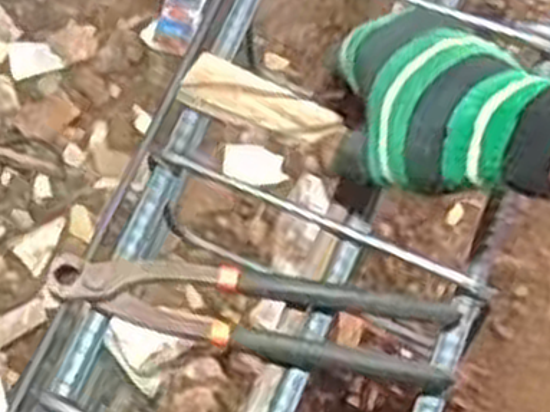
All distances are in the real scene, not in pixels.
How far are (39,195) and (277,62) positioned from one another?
1.203 feet

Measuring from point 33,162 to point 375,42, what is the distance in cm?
96.0

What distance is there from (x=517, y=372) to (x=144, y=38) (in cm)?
65.4

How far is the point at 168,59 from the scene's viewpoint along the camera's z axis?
1537mm

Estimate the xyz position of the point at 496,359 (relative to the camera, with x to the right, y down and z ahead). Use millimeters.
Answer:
(264, 183, 1395)

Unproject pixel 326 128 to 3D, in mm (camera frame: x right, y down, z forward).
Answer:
(29, -44, 652)

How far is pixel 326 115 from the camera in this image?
65.6 cm

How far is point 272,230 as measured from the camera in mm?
1428

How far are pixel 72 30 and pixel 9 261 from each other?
0.343 meters

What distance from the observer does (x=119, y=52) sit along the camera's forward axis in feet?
5.025

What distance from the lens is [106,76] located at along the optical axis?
4.976 ft

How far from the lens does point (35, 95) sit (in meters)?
1.495

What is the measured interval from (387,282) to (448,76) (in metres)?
0.899

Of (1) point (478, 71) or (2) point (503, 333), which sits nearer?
(1) point (478, 71)

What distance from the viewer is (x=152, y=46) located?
5.063 feet

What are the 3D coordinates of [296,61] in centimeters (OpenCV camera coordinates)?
(2.9, -19.7, 153.7)

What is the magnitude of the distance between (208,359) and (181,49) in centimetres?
44.1

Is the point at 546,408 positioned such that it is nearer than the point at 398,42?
No

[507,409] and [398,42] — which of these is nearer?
[398,42]

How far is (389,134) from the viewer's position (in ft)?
1.867

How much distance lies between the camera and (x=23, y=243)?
1.430 metres
